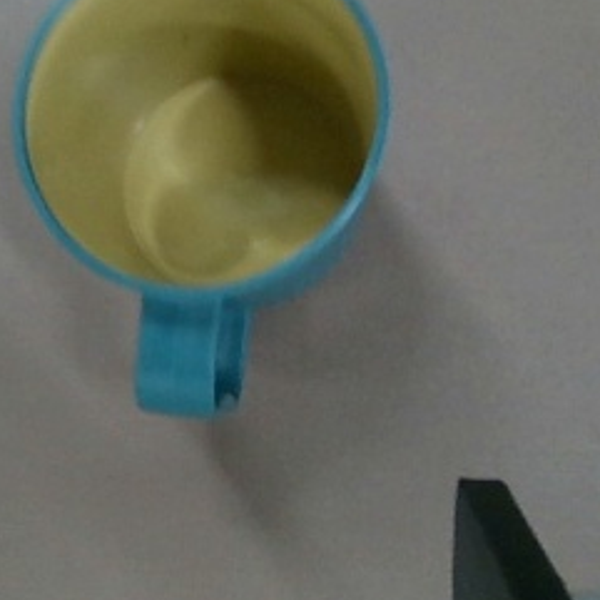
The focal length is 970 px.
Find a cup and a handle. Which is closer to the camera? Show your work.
Cup: at (205, 85), depth: about 30.6 cm
Handle: at (192, 344), depth: about 20.9 cm
Depths: 20.9 < 30.6
Closer to the camera: handle
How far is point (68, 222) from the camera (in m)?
0.220
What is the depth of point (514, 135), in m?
0.297
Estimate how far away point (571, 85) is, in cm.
29.8
